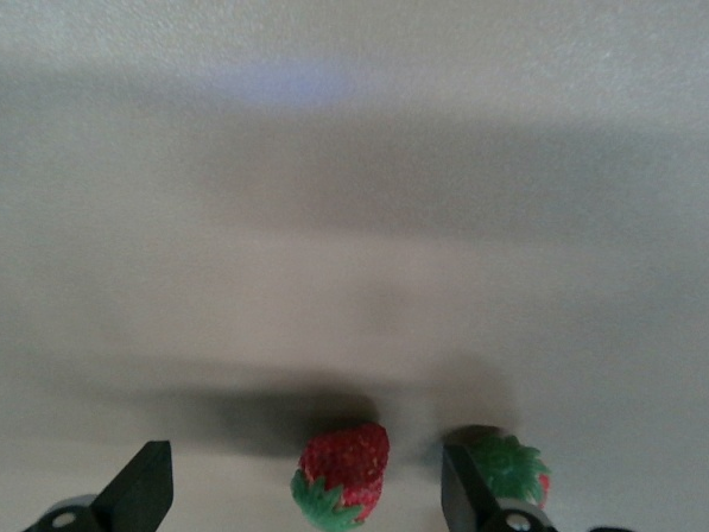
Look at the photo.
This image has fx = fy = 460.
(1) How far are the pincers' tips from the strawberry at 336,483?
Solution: It's 0.7in.
